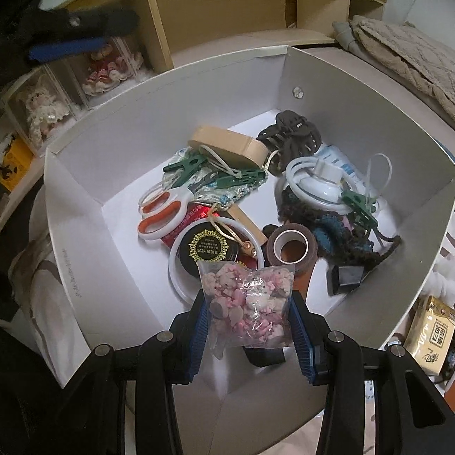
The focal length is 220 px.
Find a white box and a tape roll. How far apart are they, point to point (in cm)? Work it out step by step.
White box: pixel (237, 408), depth ≈ 11.9 cm
Tape roll: pixel (292, 245), depth ≈ 18.4 cm
Gap across the image ≈ 12.2 cm
Depth gap = 18.4 - 11.9 = 6.5 cm
Straight-line distance = sqrt(gap across the image^2 + depth gap^2) = sqrt(12.2^2 + 6.5^2) = 13.8 cm
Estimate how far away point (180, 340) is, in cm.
7.5
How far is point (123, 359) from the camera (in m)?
0.064
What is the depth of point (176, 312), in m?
0.185
